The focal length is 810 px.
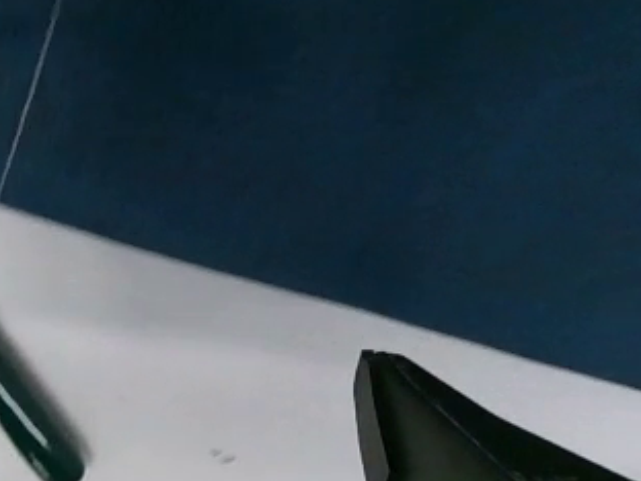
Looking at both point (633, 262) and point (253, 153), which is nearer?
point (253, 153)

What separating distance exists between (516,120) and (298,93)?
5.2 cm

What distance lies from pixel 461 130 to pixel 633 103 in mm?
40

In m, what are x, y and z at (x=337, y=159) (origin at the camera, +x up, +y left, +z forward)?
(0.019, -0.004, 0.194)

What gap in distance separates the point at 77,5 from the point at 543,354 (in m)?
0.16

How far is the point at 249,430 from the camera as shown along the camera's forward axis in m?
0.25

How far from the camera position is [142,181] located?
0.19m

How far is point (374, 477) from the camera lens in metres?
0.15

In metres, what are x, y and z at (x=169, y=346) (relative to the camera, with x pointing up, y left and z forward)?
(-0.030, 0.042, 0.223)

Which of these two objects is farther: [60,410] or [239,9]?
[60,410]

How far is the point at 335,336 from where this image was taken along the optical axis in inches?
9.02

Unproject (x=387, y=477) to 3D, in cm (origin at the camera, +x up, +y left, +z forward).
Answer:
(-3.9, -1.1, 13.5)

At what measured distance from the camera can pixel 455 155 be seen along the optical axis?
198mm

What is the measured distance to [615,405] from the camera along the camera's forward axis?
263mm

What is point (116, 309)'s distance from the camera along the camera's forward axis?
0.21m

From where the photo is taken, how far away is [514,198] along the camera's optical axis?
208 mm

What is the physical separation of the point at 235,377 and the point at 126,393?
32mm

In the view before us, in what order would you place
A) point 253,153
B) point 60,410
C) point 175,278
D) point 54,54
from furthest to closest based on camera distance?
point 60,410 → point 175,278 → point 253,153 → point 54,54

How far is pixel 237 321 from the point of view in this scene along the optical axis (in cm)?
22.1

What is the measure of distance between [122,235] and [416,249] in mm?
75

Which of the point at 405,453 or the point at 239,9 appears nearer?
the point at 405,453

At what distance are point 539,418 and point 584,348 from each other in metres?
0.03

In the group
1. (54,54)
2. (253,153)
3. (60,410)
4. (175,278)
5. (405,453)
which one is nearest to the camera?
(405,453)
